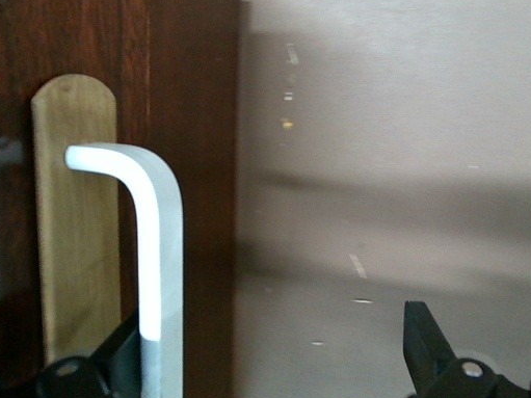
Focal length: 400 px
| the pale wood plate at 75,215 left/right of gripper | left |
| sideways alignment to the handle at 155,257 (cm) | 3.6 left |
